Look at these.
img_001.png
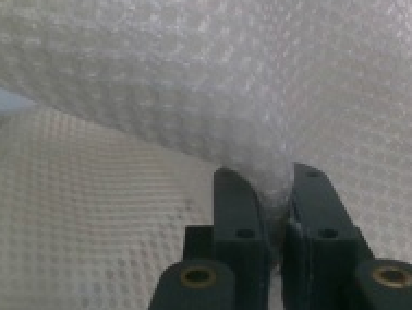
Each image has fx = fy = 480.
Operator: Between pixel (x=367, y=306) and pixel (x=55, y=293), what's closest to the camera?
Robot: Pixel (x=367, y=306)
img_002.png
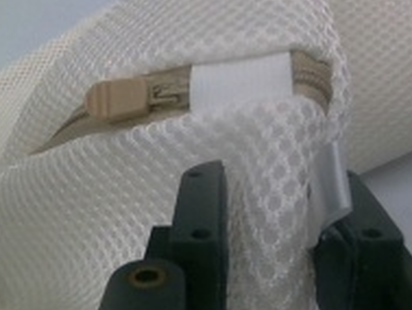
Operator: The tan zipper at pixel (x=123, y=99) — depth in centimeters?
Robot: Approximately 14.4 centimetres
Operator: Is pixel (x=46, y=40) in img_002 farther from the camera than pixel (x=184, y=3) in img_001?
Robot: Yes
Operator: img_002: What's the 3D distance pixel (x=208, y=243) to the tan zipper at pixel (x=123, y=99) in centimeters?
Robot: Approximately 7.8 centimetres
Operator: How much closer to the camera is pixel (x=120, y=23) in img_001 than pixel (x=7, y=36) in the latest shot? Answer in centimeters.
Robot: 29.4 centimetres
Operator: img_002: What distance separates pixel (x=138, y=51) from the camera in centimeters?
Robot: Approximately 15.8 centimetres
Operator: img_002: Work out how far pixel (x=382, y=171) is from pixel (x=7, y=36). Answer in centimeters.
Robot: Approximately 30.2 centimetres
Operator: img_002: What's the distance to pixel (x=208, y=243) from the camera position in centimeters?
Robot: Approximately 7.6 centimetres
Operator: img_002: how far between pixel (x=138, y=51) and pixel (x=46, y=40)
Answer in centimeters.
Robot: Approximately 22.9 centimetres
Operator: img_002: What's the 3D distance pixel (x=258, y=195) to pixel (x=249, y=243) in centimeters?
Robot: Approximately 1.0 centimetres
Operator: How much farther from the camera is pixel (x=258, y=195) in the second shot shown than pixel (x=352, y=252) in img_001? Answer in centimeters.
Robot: 2.1 centimetres
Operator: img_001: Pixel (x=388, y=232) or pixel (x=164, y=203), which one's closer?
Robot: Pixel (x=388, y=232)
